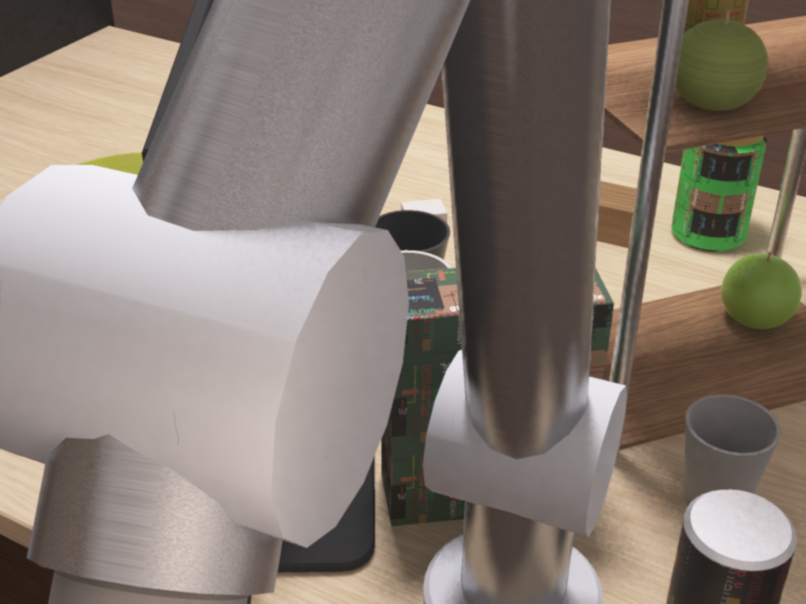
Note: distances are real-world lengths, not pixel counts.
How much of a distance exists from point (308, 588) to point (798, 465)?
1.411ft

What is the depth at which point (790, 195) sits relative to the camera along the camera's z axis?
114.6 cm

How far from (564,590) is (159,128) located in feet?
1.811

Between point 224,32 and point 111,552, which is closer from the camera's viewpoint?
point 111,552

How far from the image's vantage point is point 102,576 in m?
0.314

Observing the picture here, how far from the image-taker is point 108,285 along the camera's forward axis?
0.318 meters

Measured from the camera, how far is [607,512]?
0.929 meters

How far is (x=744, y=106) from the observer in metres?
0.881

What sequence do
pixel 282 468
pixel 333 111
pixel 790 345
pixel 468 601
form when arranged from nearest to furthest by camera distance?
pixel 282 468 → pixel 333 111 → pixel 468 601 → pixel 790 345

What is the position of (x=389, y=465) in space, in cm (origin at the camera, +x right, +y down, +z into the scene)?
(-1.0, 12.6, 88.4)

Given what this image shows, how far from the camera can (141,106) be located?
5.084 feet

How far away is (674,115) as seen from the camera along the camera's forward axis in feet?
2.843

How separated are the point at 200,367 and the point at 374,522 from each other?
2.035 feet

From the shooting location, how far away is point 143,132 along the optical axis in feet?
4.874

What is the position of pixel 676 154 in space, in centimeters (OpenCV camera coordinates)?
(72.8, -39.2, 305.3)

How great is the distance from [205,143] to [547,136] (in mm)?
215

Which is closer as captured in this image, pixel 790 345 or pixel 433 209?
pixel 790 345
